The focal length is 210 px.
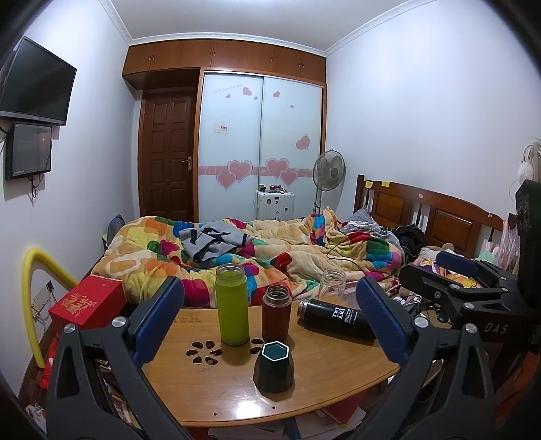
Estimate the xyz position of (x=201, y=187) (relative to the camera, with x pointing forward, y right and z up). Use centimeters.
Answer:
(222.0, -78.2, 34.4)

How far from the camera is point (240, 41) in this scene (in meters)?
1.778

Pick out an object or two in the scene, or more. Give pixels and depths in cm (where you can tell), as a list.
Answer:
- brown bottle (277, 313): 37.8 cm
- green bottle (232, 305): 35.6 cm
- dark hexagonal cup (274, 367): 25.8 cm
- black bottle (335, 318): 41.3 cm
- clear jar (333, 284)
- cluttered bed (271, 250): 98.3 cm

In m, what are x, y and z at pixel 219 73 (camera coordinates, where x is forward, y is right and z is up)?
(1.893, -0.583, 1.637)

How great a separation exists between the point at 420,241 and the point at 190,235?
4.215ft

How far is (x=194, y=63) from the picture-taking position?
5.663ft

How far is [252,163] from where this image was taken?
7.530 feet

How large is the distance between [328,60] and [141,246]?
9.305 ft

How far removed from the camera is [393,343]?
0.072 metres

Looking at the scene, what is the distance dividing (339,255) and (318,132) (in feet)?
6.110

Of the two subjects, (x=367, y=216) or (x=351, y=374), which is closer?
(x=351, y=374)

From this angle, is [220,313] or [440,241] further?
[440,241]

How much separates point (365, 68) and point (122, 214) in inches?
124.98

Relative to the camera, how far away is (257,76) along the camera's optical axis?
2003mm

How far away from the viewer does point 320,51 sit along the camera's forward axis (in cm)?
203.8

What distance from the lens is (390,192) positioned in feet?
4.743

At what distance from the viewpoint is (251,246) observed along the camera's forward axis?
3.283 ft

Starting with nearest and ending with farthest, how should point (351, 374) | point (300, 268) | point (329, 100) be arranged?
point (351, 374), point (300, 268), point (329, 100)
